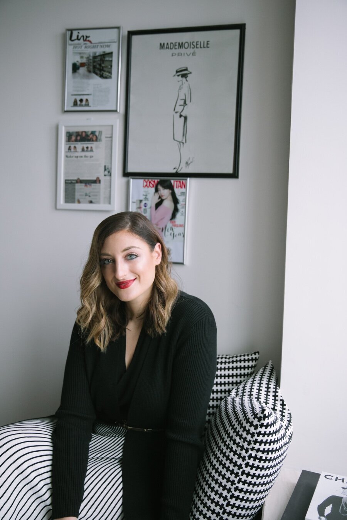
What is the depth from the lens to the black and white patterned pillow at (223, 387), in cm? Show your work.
Edges: (220, 355), (206, 429)
Actual size across the view ≈ 29.3 cm
Apparent size = √((220 - 206)² + (429 - 355)²) = 75 px
Focal length ≈ 430 px
Distance from the camera = focal length · actual size / apparent size = 430 · 29.3 / 75 = 168.0 cm
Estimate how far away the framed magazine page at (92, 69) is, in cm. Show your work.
Edges: (93, 27), (91, 112)
Actual size across the view ≈ 38.9 cm
Apparent size = √((93 - 91)² + (112 - 27)²) = 85 px
Distance from the camera = focal length · actual size / apparent size = 430 · 38.9 / 85 = 196.8 cm
